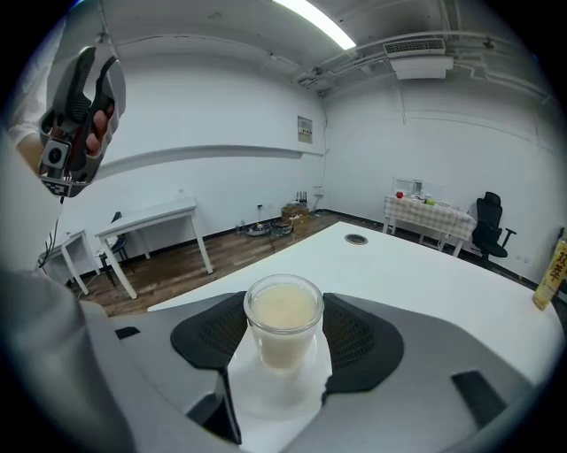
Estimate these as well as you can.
How far is the surface at x=365, y=169 from where the picture was taken?
2.36 metres
Please report the distance between the lens and the surface at x=230, y=170.
1.99 metres
How far off is the surface at x=364, y=172 from whoever took this picture?
2.39 metres
Find the depth of the surface at x=291, y=103.
2.04 metres
